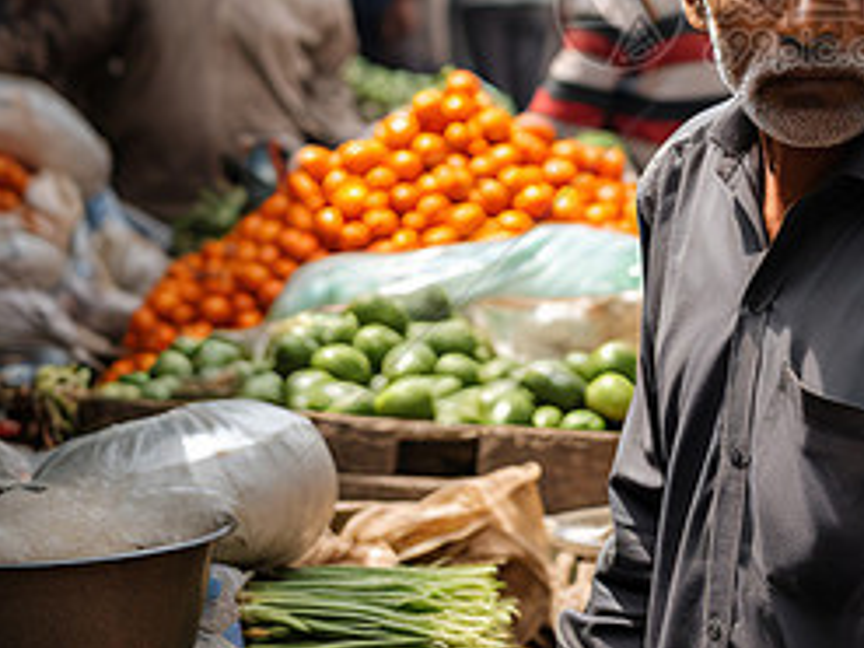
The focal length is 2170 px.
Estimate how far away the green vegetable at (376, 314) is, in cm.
472.3
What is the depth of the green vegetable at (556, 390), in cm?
439.8
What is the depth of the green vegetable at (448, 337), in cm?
465.0
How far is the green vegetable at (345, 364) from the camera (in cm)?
447.7
